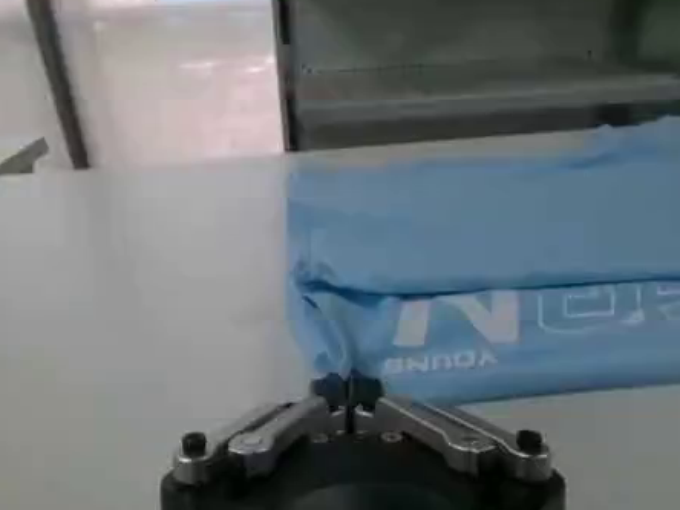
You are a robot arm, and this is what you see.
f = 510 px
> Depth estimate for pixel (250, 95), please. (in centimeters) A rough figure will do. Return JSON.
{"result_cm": 159}
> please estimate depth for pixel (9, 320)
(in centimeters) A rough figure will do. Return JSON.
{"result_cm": 26}
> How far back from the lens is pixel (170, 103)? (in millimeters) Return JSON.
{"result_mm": 1587}
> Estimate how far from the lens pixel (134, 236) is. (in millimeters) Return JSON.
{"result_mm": 343}
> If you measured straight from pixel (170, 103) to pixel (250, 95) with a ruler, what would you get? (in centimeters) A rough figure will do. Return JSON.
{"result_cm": 26}
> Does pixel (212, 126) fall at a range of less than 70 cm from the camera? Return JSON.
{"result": false}
